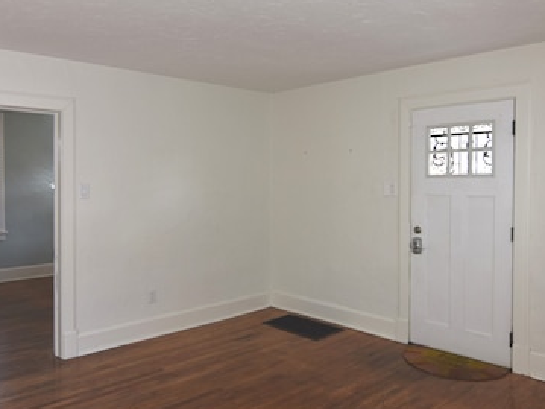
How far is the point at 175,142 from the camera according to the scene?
4.69 meters

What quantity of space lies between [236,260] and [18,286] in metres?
3.46

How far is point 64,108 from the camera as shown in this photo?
388 centimetres

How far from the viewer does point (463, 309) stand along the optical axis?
414 centimetres

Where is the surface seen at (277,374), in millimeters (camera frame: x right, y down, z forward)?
(25, 1268, 3722)

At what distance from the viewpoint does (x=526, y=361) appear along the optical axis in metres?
3.80

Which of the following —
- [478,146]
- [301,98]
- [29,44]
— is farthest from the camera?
[301,98]

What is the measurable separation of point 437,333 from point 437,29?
2.48 m

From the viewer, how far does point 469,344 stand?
13.5 ft

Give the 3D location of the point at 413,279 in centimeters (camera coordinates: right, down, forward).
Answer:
(122, 65, 443)

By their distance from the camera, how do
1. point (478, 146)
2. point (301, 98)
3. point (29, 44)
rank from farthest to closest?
point (301, 98) > point (478, 146) > point (29, 44)

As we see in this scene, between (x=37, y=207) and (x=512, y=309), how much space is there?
635 cm

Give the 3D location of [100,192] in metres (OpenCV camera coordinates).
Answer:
(-1.49, -0.11, 4.15)

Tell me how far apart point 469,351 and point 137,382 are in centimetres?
263

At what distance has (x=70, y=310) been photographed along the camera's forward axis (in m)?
3.99

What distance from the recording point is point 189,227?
4.85 m

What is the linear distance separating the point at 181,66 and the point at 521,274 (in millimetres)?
3137

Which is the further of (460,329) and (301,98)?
(301,98)

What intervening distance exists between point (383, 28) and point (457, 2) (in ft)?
1.75

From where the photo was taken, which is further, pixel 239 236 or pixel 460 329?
pixel 239 236

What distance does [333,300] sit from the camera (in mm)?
5067

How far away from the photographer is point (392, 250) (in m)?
4.56
